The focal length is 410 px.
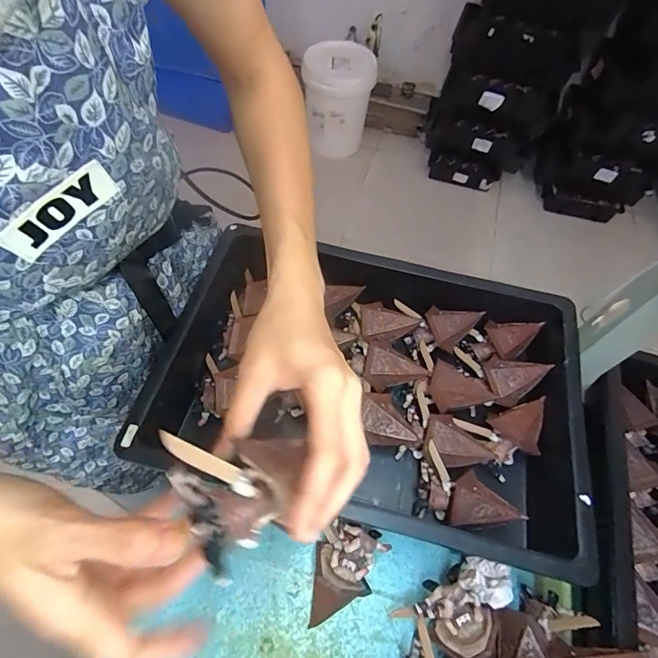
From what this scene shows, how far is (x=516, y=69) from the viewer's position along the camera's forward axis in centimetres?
129.4

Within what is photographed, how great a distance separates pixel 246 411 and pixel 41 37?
0.655ft

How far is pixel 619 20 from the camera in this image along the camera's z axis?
1.31m

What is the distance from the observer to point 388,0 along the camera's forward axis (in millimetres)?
1538

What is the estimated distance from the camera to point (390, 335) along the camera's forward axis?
1.702 ft

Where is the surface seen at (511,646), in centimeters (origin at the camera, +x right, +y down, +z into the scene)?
(16.3, 28.4, 36.7)

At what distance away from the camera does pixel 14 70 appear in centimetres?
16.3

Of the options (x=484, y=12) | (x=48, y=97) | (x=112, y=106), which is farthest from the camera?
(x=484, y=12)

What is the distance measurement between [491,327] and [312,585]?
1.199ft

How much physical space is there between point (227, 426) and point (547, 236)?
5.964 feet

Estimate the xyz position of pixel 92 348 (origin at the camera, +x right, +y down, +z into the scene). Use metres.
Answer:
(-0.218, 0.018, 0.379)

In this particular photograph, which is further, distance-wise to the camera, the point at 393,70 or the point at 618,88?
the point at 393,70

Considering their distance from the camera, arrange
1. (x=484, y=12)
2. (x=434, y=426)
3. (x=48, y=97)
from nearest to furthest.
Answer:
1. (x=48, y=97)
2. (x=434, y=426)
3. (x=484, y=12)

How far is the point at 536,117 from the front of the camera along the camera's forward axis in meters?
1.43

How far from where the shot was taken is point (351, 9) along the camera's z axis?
62.76 inches

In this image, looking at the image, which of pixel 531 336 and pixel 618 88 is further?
pixel 618 88

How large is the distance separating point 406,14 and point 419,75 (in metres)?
0.21

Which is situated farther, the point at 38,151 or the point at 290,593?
the point at 290,593

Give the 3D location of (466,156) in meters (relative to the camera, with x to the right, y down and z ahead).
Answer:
(0.549, -0.688, 1.636)

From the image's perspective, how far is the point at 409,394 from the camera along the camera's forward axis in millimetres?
513

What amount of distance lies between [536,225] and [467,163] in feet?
1.31

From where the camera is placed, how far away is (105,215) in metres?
0.26

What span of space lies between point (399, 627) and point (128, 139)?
0.47 m
